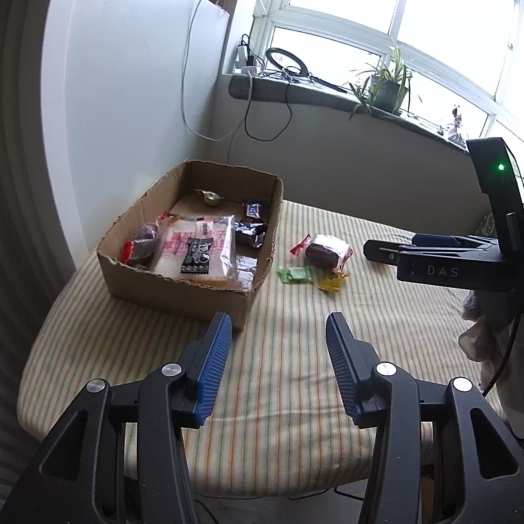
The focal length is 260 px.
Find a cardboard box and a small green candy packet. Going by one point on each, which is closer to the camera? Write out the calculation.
Cardboard box: at (172, 193), depth ≈ 38.0 cm
Small green candy packet: at (304, 274), depth ≈ 33.8 cm
Comparison: 33.8 < 38.0
Answer: small green candy packet
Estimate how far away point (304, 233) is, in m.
0.41
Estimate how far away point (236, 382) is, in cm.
21.1
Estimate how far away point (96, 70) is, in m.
0.19
